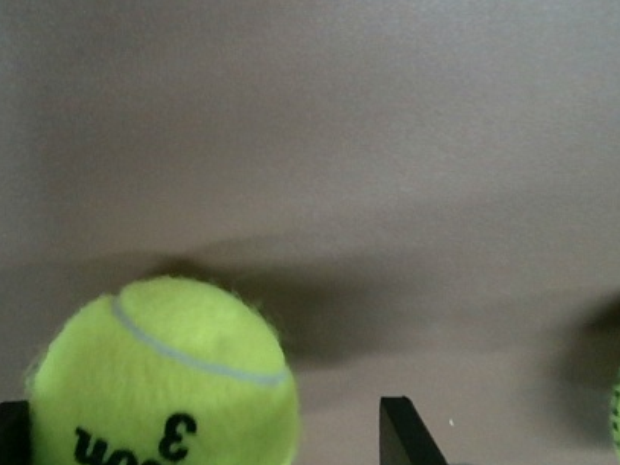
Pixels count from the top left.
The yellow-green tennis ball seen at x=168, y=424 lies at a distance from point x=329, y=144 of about 7.9 centimeters.
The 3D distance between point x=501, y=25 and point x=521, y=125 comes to 2.7 centimeters.
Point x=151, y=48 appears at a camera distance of 13.9 centimeters.
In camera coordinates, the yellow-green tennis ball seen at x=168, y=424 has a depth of 12.2 centimeters.
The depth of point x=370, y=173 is 16.1 centimeters.
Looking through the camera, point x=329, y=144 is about 15.6 centimeters away.
